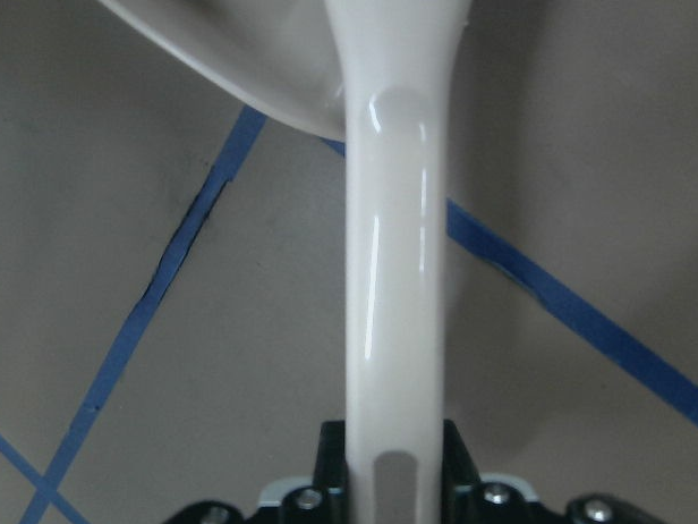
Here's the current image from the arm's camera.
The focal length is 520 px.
| point <68, 226> range from camera (metres) | 0.228 |
| distance camera to point <172, 374> (metres) | 0.228 |
| depth gap point <30, 243> vs point <286, 57> (metres) | 0.067 |
| point <76, 324> z distance from camera (metres) | 0.240 |
| point <643, 66> or point <146, 11> nearer camera | point <643, 66> |
